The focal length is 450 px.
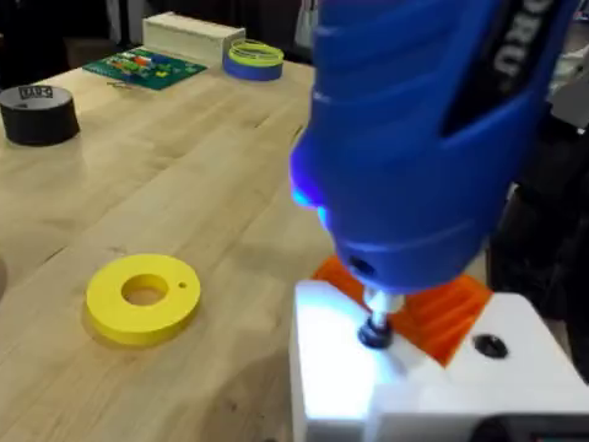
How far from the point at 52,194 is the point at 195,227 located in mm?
162

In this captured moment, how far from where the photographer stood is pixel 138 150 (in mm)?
576

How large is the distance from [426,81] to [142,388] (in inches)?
11.21

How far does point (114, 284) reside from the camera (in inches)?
14.07

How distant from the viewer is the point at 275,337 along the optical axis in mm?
359

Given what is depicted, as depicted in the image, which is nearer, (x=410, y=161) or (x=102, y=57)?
(x=410, y=161)

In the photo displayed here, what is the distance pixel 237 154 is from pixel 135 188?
155 mm

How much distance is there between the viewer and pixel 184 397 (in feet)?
0.99

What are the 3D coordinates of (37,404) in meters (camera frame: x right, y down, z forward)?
(-0.167, 0.119, 0.282)

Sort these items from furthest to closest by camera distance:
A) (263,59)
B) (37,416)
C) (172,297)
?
(263,59) > (172,297) > (37,416)

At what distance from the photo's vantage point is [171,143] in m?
0.60

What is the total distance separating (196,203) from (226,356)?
0.21m

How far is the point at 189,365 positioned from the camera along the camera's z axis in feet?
1.06

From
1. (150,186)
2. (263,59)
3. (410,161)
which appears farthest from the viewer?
(263,59)

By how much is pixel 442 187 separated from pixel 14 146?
58.0cm

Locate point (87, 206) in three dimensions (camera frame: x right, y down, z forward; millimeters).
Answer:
(-218, -15, 462)

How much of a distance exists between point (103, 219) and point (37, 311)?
12.9cm

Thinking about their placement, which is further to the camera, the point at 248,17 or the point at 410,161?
the point at 248,17

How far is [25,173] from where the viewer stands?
0.49 meters

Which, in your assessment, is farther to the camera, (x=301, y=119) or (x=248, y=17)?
(x=248, y=17)

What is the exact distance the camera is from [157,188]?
1.671ft

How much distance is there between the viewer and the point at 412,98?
3.87 inches

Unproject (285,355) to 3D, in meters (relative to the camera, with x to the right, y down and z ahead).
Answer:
(-0.007, 0.104, 0.346)
